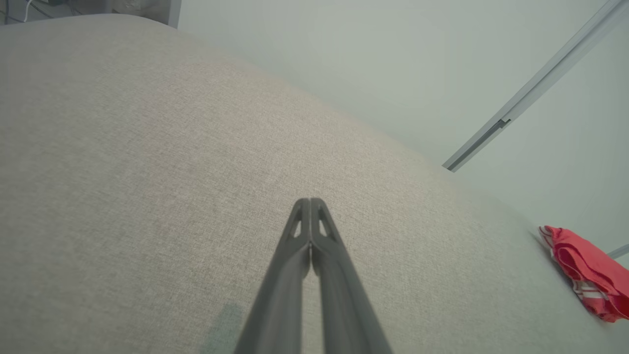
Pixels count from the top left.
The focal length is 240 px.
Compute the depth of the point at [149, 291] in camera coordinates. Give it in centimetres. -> Around 13.4 centimetres.
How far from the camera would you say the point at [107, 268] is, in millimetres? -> 131 millimetres, roughly.
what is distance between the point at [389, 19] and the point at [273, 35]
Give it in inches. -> Around 12.0 inches.
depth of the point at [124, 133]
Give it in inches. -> Its depth is about 7.4 inches.
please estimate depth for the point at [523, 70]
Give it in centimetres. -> Estimated at 64.8 centimetres.
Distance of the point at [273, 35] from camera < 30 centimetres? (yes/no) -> no
